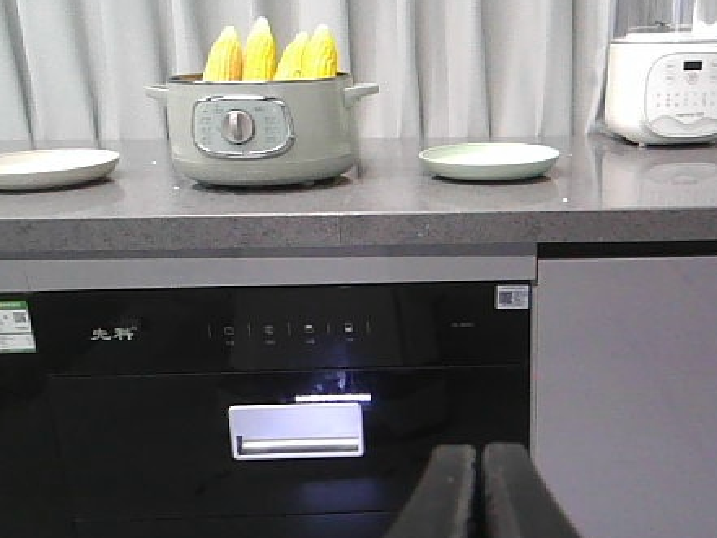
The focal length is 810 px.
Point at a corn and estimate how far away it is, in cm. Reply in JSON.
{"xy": [226, 52], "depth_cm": 112.0}
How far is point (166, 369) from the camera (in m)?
0.992
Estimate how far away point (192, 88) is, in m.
0.991
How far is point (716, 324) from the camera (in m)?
0.986
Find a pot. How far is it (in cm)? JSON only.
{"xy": [238, 134], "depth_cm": 97.8}
